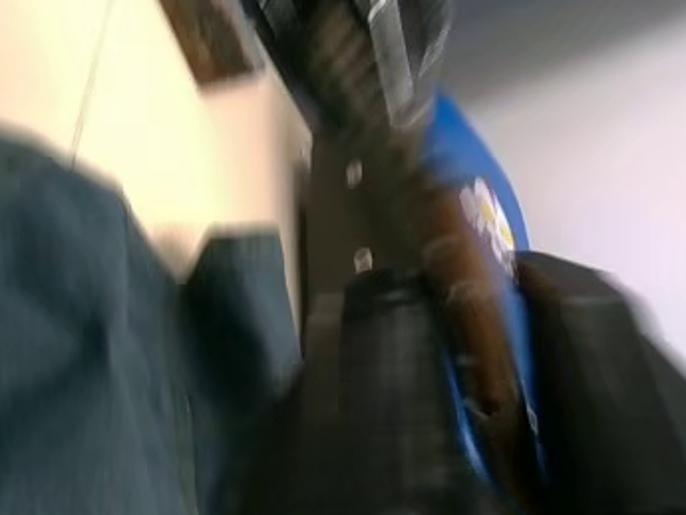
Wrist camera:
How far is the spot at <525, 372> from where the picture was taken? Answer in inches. 2.9 in
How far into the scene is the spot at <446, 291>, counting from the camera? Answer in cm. 8.0 cm
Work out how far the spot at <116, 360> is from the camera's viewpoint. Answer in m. 0.258 m
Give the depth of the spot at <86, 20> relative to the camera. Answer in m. 0.385 m
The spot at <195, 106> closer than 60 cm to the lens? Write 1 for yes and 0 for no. 1
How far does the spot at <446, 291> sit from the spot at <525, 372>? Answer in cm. 1.2 cm
